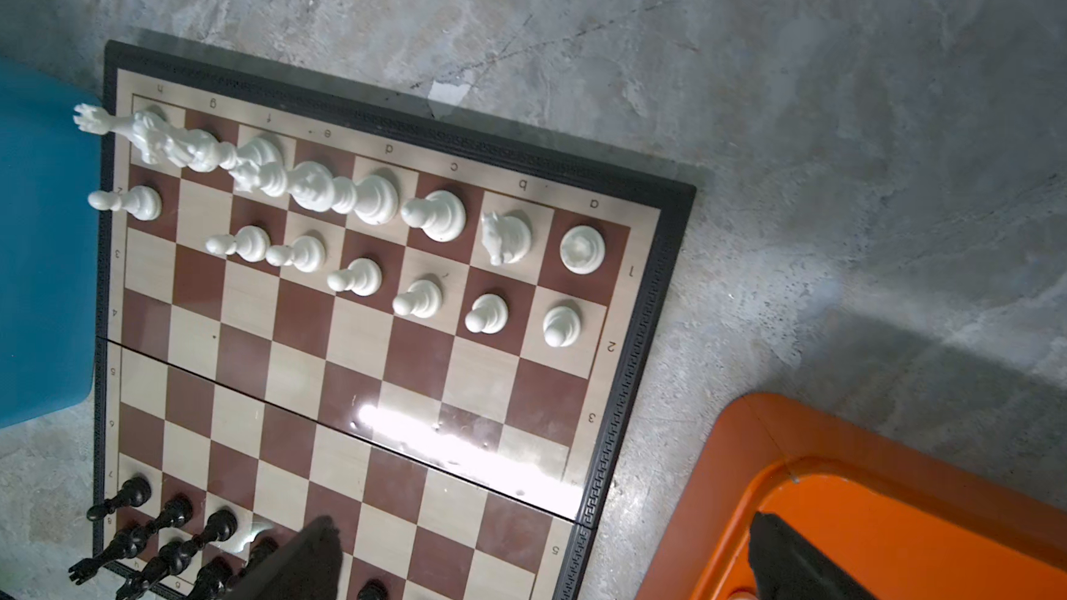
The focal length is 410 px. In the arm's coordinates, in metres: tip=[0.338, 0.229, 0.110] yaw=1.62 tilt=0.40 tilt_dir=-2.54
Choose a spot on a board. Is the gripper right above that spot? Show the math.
Board: pixel (495, 416)
Spot straight below the gripper: (580, 399)
Gap right in the image: about -0.039 m
Gap up in the image: about -0.010 m
Image right, in the arm's axes = (cos(yaw), sin(yaw)) = (cos(1.62), sin(1.62)) = (-0.049, 0.999)
Image up, in the arm's axes = (-sin(yaw), cos(yaw)) = (-0.999, -0.049)
Move = gap right * image right + gap up * image up = -0.039 * (-0.049, 0.999) + (-0.010) * (-0.999, -0.049) = (0.012, -0.038) m
Target = tip + move = (0.338, 0.229) + (0.012, -0.038) = (0.350, 0.191) m
Length of the move = sqrt(0.012^2 + (-0.038)^2) = 0.040 m
Lined up (within 0.02 m)? 0.040 >= 0.02, so no
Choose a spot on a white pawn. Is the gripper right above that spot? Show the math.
White pawn: pixel (140, 202)
Spot straight below the gripper: (580, 399)
Gap right in the image: about -0.215 m
Gap up in the image: about 0.082 m
Image right, in the arm's axes = (cos(yaw), sin(yaw)) = (cos(1.62), sin(1.62)) = (-0.049, 0.999)
Image up, in the arm's axes = (-sin(yaw), cos(yaw)) = (-0.999, -0.049)
Move = gap right * image right + gap up * image up = -0.215 * (-0.049, 0.999) + 0.082 * (-0.999, -0.049) = (-0.071, -0.219) m
Target = tip + move = (0.338, 0.229) + (-0.071, -0.219) = (0.267, 0.010) m
Length of the move = sqrt((-0.071)^2 + (-0.219)^2) = 0.230 m
Lined up (within 0.02 m)? 0.230 >= 0.02, so no
